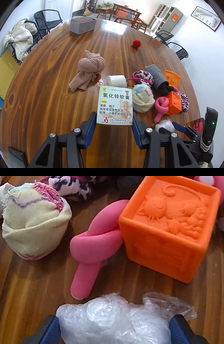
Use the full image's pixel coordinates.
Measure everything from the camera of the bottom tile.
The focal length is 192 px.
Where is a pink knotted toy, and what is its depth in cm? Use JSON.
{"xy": [99, 242], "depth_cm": 12.1}
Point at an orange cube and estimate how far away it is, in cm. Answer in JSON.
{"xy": [168, 224], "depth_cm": 10.4}
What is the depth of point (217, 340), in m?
0.119
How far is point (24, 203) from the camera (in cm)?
13.9
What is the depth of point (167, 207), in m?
0.108
